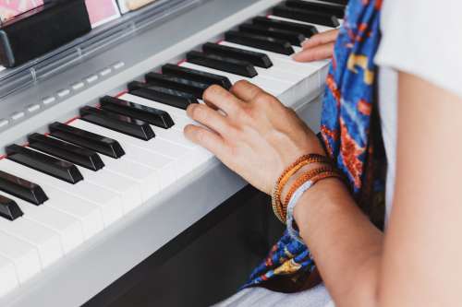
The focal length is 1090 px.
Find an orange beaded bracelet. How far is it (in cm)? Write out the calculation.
Location: (289, 174)
Edges: (272, 206), (312, 154)
Size in pixels = sqrt((312 - 272)^2 + (206 - 154)^2) = 66 px
True size: about 6.5 cm
Depth = focal length * true size / size in pixels = 1090 * 6.5 / 66 = 107.3 cm
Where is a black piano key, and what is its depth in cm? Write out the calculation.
Location: (44, 163)
Edges: (6, 148), (82, 178)
Size in pixels = sqrt((82 - 6)^2 + (178 - 148)^2) = 82 px
True size: about 8.2 cm
Depth = focal length * true size / size in pixels = 1090 * 8.2 / 82 = 109.0 cm
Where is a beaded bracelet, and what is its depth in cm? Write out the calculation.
Location: (299, 194)
Edges: (287, 232), (324, 171)
Size in pixels = sqrt((324 - 287)^2 + (232 - 171)^2) = 71 px
True size: about 6.8 cm
Depth = focal length * true size / size in pixels = 1090 * 6.8 / 71 = 104.4 cm
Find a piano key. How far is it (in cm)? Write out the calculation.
Location: (152, 147)
Edges: (73, 122), (196, 165)
Size in pixels = sqrt((196 - 73)^2 + (165 - 122)^2) = 130 px
True size: about 13.1 cm
Depth = focal length * true size / size in pixels = 1090 * 13.1 / 130 = 109.8 cm
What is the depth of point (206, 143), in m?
1.097
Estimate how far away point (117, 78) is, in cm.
121.8
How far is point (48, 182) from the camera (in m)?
1.073
